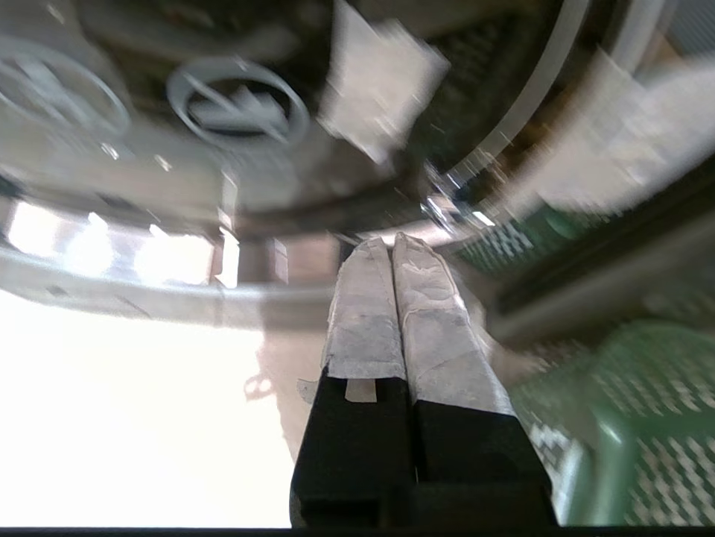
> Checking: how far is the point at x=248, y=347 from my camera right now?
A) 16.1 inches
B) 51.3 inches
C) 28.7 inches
C
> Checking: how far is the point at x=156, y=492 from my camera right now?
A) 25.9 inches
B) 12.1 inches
A
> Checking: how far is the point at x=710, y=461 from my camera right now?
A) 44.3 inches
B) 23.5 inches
B
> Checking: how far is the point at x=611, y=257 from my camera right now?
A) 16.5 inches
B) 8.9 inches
A
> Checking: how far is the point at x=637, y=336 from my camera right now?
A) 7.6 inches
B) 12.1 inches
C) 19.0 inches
C
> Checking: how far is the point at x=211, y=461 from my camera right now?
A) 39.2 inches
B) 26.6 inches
B
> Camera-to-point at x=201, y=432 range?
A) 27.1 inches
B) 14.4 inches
A
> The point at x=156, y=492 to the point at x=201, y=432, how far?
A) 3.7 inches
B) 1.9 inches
A
